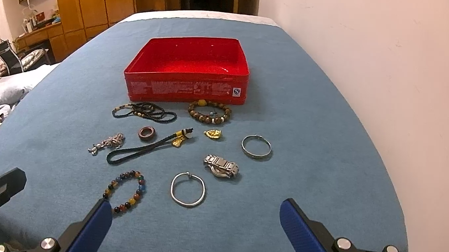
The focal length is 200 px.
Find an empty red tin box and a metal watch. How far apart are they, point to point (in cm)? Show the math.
Empty red tin box: at (187, 88), depth ≈ 37.3 cm
Metal watch: at (222, 166), depth ≈ 27.3 cm
Gap in the image plane ≈ 14.6 cm
Depth gap = 37.3 - 27.3 = 10.0 cm
Distance = √(gap in the image plane² + depth gap²) = √(14.6² + 10.0²) = 17.7 cm
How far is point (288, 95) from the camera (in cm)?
42.7
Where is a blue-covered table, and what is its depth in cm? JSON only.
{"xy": [311, 193], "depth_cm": 25.4}
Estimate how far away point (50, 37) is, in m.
1.98
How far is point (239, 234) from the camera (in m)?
0.22
